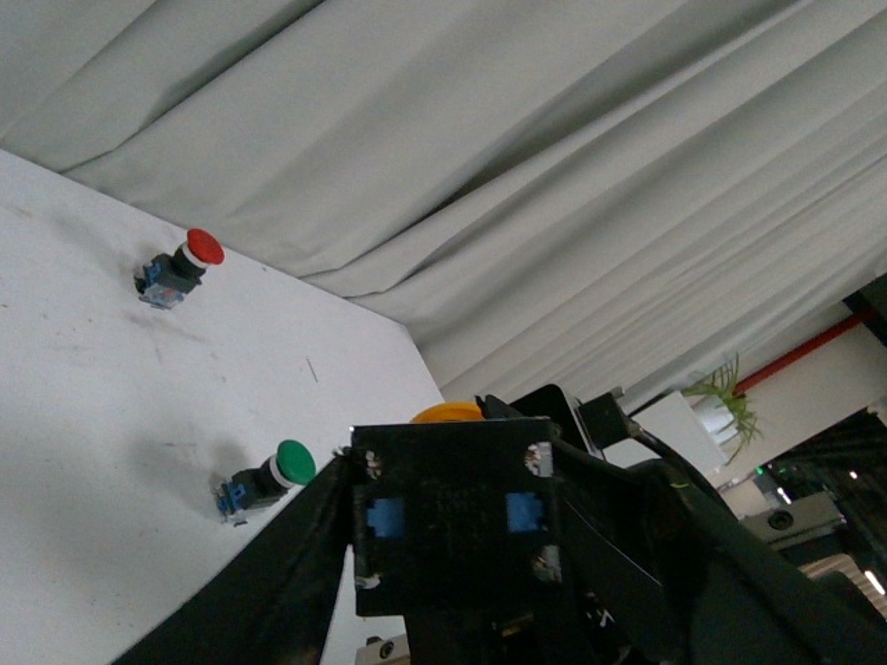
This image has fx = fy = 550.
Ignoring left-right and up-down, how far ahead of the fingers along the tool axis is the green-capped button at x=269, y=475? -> Close to 23.0 centimetres.
